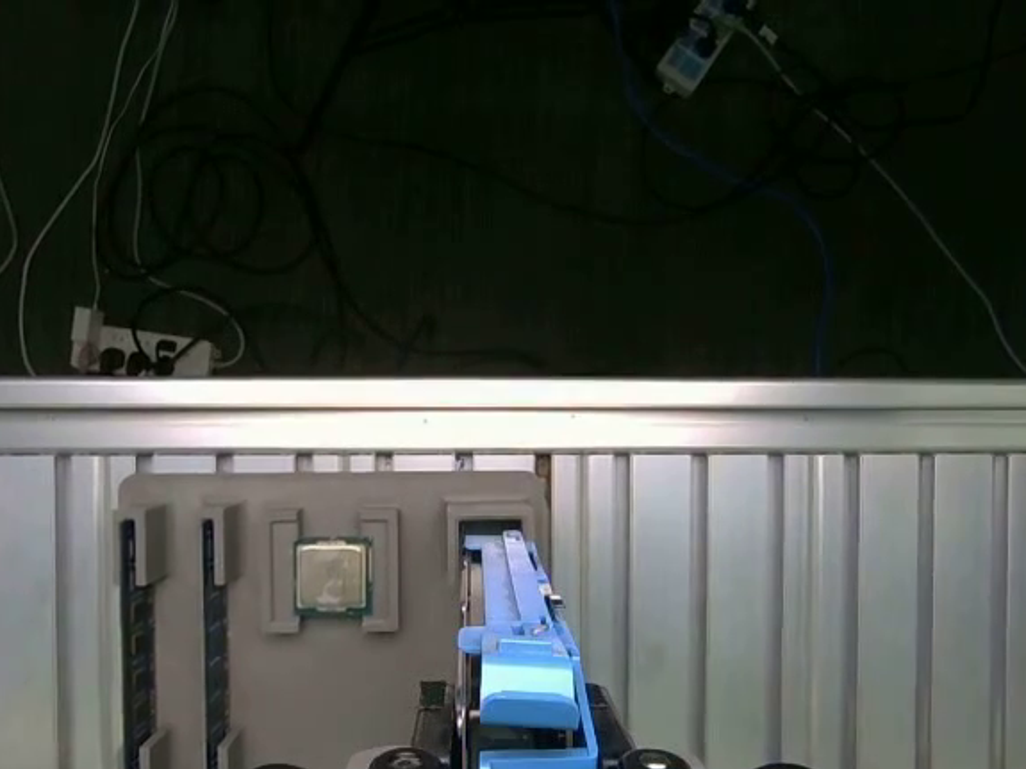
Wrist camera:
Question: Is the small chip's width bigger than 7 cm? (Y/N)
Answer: N

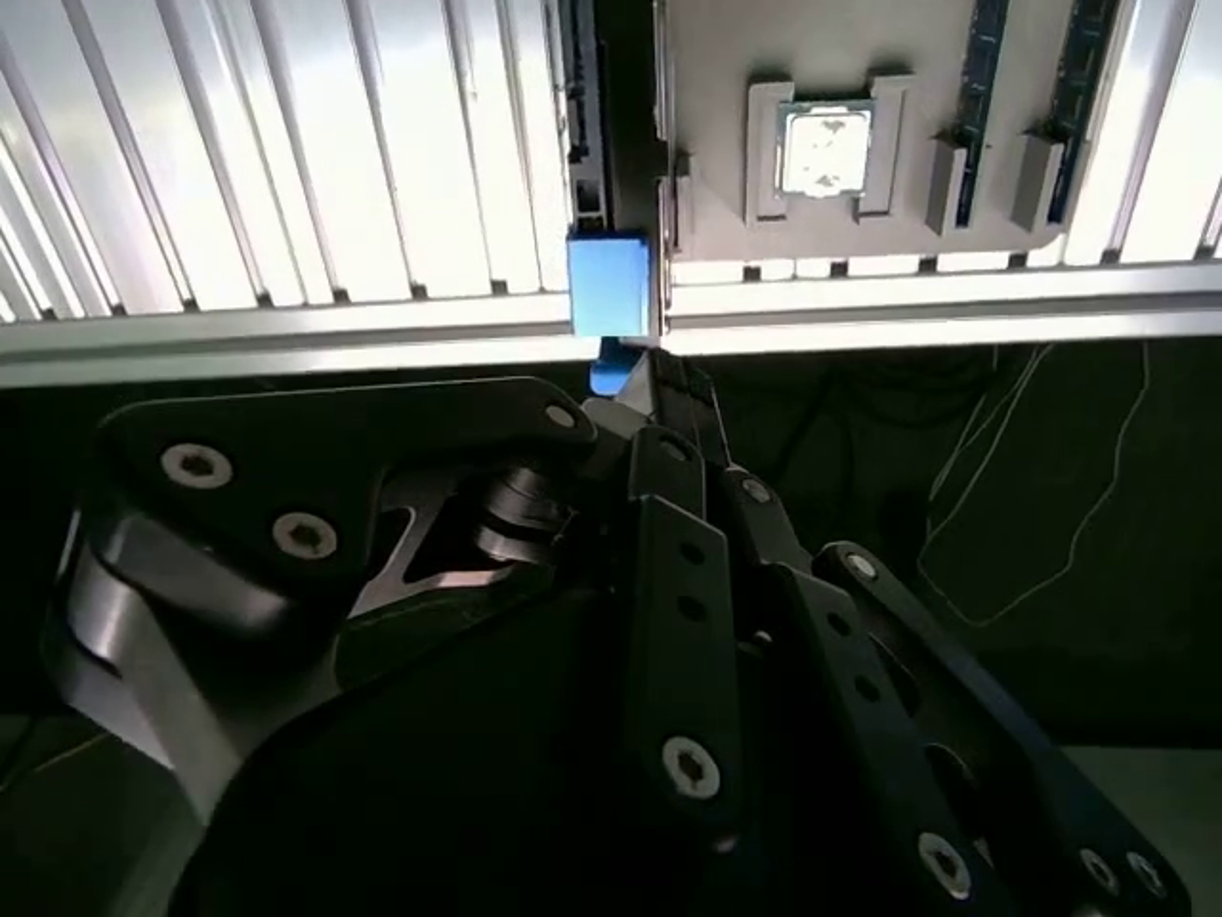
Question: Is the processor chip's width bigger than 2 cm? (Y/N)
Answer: Y

